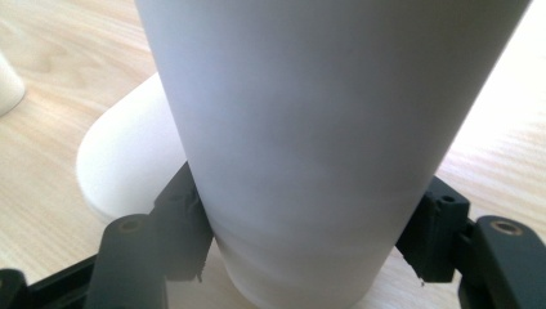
(1) How far does the camera sit from the point at (381, 296) in m? Number only.
Solution: 0.114
(2) How far does the camera sit from the point at (456, 178) in m? Number only.
Solution: 0.146
(3) How far does the camera sit from the point at (83, 237) in m? Number only.
Solution: 0.130
(4) How far does the camera sit from the point at (502, 229) in m? Number only.
Solution: 0.061
(5) How far does the camera sit from the point at (14, 156) in m? Number only.
Solution: 0.161
